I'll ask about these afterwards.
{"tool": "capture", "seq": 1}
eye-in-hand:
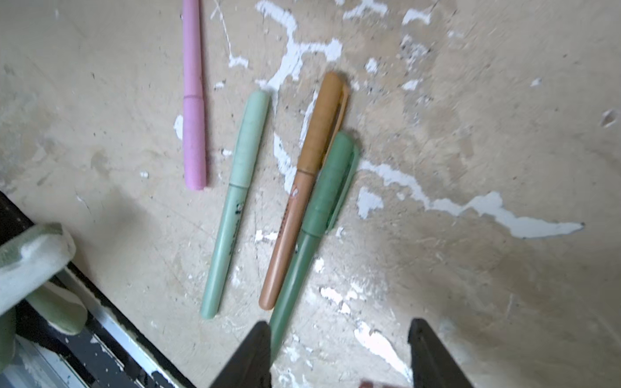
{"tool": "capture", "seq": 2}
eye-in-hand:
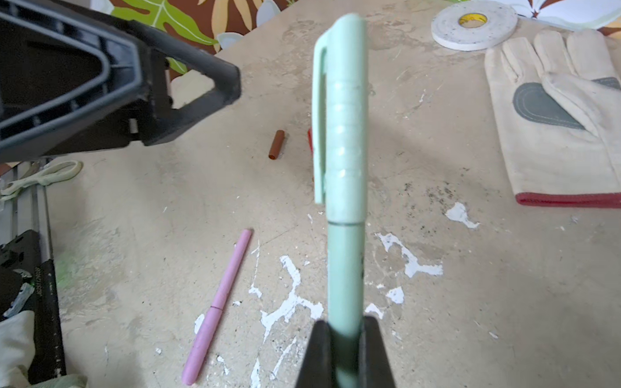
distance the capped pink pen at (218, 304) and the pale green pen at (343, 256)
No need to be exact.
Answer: 25 cm
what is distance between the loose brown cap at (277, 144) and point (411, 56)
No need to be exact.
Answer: 24 cm
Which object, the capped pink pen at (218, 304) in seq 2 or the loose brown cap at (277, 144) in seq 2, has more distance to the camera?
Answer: The loose brown cap
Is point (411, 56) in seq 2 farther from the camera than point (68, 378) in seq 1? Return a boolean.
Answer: True
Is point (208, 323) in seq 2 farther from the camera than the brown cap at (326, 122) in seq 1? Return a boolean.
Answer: True
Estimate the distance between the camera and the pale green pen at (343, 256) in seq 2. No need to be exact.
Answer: 9 cm
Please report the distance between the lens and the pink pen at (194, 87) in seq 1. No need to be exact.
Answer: 20 cm
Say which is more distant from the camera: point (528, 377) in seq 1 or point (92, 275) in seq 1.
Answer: Point (92, 275) in seq 1
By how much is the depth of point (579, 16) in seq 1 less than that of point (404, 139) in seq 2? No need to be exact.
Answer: 21 cm
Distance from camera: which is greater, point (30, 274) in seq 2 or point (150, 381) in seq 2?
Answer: Point (30, 274) in seq 2
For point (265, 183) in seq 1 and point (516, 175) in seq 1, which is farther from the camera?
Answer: Point (265, 183) in seq 1
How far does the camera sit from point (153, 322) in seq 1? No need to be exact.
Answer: 22 cm
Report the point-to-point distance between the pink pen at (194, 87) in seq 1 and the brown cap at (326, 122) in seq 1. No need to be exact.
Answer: 10 cm
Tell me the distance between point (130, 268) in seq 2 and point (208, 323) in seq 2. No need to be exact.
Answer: 14 cm
